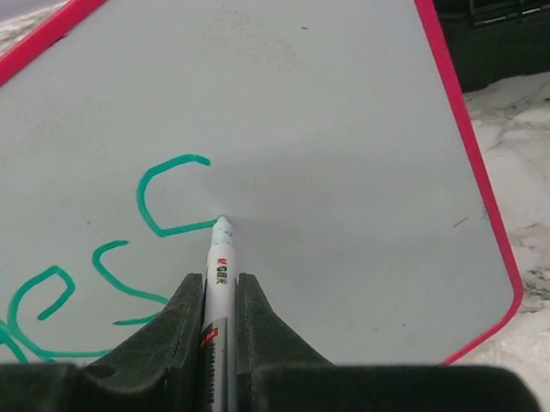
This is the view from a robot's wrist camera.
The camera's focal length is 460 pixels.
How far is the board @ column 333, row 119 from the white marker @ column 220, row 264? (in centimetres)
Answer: 7.2 cm
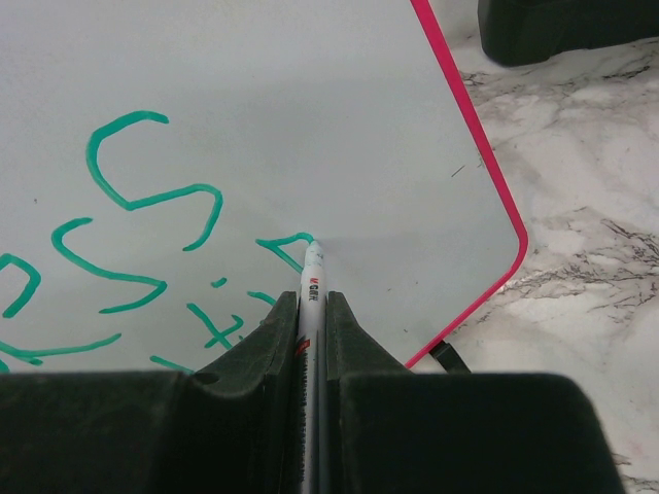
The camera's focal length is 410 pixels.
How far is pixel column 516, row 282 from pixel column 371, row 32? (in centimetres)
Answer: 20.5 cm
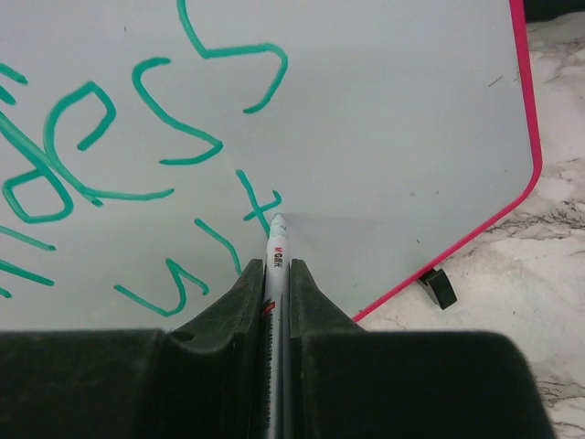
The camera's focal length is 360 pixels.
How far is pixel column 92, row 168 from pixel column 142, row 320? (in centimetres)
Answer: 9.0 cm
